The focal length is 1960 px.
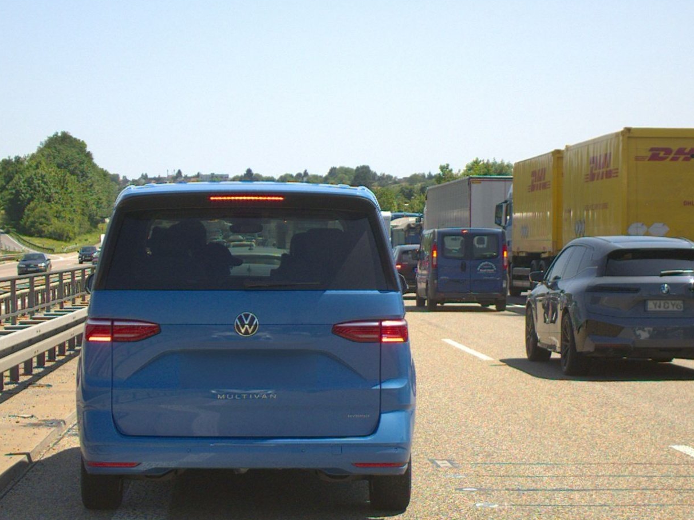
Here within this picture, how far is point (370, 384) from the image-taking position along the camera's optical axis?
1044 centimetres

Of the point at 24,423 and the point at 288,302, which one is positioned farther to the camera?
the point at 24,423

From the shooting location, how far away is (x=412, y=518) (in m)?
10.9

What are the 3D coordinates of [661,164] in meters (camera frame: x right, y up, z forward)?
(6.69, 2.02, 42.17)

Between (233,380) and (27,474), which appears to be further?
(27,474)

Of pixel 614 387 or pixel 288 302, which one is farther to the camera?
pixel 614 387

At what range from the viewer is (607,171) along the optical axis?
46.0 meters

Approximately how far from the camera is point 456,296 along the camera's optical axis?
45.4m

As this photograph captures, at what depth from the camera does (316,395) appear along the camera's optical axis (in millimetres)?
10415

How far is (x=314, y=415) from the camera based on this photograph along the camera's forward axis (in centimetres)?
1035

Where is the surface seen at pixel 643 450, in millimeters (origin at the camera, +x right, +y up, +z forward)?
(2288, -1461, 15204)

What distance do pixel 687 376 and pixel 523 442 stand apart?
8760 mm

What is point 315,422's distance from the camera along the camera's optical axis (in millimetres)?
10347

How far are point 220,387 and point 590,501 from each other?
2890 mm

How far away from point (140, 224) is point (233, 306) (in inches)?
25.9

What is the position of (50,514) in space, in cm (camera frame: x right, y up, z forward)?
(-170, -145, 1117)

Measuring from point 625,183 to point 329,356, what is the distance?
34.1 m

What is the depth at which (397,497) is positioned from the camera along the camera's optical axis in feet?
34.4

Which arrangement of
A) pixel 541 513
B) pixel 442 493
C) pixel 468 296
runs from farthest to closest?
pixel 468 296
pixel 442 493
pixel 541 513

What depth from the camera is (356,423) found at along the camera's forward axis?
34.2 feet

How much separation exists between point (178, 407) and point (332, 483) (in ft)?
3.99

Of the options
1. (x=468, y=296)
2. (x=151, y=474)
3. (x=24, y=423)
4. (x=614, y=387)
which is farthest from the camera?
(x=468, y=296)

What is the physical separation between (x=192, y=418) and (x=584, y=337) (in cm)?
1400
